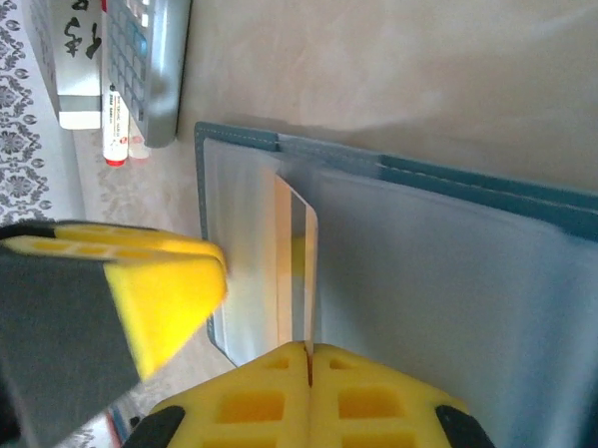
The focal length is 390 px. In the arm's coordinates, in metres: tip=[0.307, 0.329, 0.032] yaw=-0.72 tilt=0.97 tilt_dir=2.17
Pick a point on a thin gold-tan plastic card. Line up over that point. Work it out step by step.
Thin gold-tan plastic card: at (294, 262)
Spot straight below the gripper: (360, 342)
Error right in the image ≈ -0.029 m
Error up in the image ≈ 0.013 m
Image right, in the arm's axes = (cos(yaw), sin(yaw)) = (cos(-0.72), sin(-0.72)) = (0.752, -0.659)
Image up, in the arm's axes = (-sin(yaw), cos(yaw)) = (0.659, 0.752)
Move = error right × image right + error up × image up = -0.029 × (0.752, -0.659) + 0.013 × (0.659, 0.752) = (-0.013, 0.029) m
Goal = tip + move = (0.307, 0.329) + (-0.013, 0.029) = (0.294, 0.358) m
Distance to move = √((-0.013)² + 0.029²) = 0.032 m
Lined up before the move (within 0.02 m)? 0.032 ≥ 0.02, so no
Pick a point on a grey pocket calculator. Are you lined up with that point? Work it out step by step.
Grey pocket calculator: at (152, 43)
Spot straight below the gripper: (360, 342)
Error right in the image ≈ -0.111 m
Error up in the image ≈ 0.087 m
Image right, in the arm's axes = (cos(yaw), sin(yaw)) = (cos(-0.72), sin(-0.72)) = (0.752, -0.659)
Image up, in the arm's axes = (-sin(yaw), cos(yaw)) = (0.659, 0.752)
Move = error right × image right + error up × image up = -0.111 × (0.752, -0.659) + 0.087 × (0.659, 0.752) = (-0.026, 0.139) m
Goal = tip + move = (0.307, 0.329) + (-0.026, 0.139) = (0.281, 0.468) m
Distance to move = √((-0.026)² + 0.139²) = 0.141 m
Lined up (within 0.02 m)? 0.141 ≥ 0.02, so no
